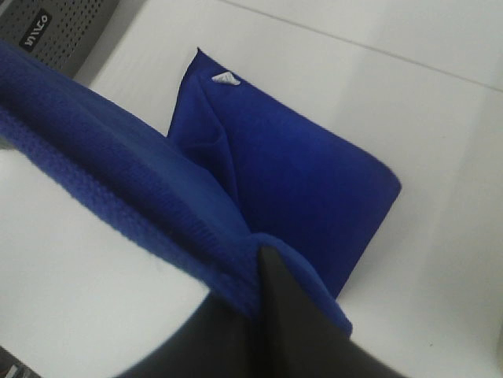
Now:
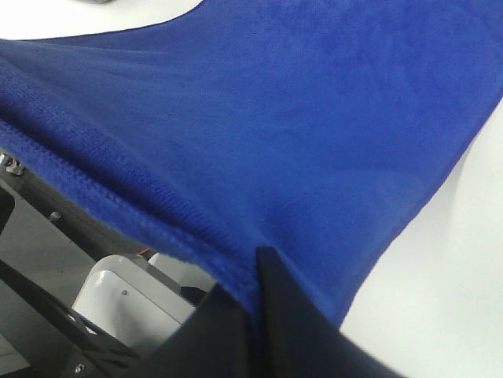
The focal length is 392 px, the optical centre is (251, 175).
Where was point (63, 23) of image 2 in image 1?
out of view
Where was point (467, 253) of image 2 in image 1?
out of view
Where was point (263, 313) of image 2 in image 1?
on the gripper
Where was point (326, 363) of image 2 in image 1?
on the gripper
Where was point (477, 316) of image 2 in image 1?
out of view
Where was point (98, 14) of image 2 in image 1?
[13, 154]
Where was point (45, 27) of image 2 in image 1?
out of view
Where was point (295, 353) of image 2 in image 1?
on the gripper
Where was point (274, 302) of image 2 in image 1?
on the gripper
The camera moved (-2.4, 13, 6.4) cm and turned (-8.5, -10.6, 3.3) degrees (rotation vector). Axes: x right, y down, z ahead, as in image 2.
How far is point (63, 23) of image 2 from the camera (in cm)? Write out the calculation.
In image 1: out of view, so can't triangulate
Depth by eye ~ 61.5 cm
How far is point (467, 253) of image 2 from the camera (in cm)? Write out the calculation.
In image 1: out of view, so can't triangulate
Depth by eye ~ 35.7 cm
